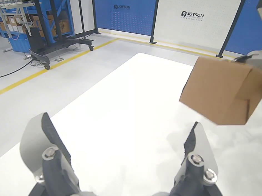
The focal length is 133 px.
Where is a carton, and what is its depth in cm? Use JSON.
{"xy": [223, 93], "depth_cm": 17.8}
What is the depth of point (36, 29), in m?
1.785
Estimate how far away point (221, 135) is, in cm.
35.5
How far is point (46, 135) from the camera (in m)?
0.084
